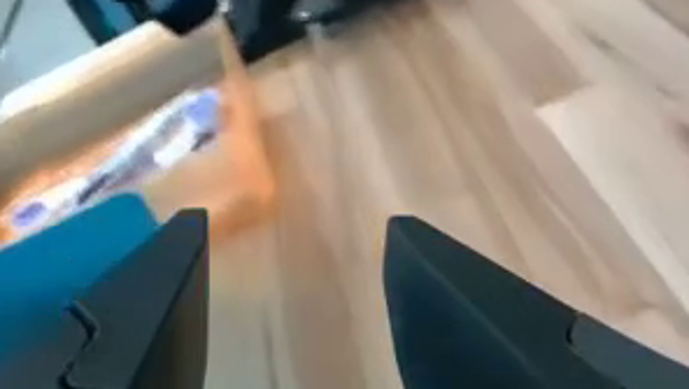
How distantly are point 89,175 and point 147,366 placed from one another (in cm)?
51.2

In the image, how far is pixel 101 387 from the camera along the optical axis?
0.060 metres

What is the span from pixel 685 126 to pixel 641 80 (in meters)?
0.045

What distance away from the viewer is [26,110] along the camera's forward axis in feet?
1.977

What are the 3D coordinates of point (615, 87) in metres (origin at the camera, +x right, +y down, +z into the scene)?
(0.144, -0.059, 0.427)

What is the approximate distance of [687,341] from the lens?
315 mm

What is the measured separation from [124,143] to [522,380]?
512 millimetres

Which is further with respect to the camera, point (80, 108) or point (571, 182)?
point (80, 108)

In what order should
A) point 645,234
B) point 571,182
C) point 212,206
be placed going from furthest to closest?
point 212,206, point 571,182, point 645,234

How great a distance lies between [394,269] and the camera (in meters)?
0.105

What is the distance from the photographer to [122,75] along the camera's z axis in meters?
0.588

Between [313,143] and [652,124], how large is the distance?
0.664 feet

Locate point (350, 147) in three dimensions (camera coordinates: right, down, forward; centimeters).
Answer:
(0.2, -3.0, 48.3)

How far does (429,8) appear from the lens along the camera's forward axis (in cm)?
56.5

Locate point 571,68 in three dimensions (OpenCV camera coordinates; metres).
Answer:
(0.129, -0.073, 0.453)

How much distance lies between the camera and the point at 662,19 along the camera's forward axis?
0.453 m

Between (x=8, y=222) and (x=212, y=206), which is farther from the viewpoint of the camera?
(x=8, y=222)

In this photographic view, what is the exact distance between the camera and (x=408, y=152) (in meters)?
0.458

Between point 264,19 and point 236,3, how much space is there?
0.062 feet

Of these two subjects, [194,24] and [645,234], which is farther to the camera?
[194,24]

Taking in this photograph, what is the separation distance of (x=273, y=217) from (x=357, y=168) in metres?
0.059

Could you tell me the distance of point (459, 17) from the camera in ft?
1.762

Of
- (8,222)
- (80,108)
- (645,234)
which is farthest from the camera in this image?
(80,108)
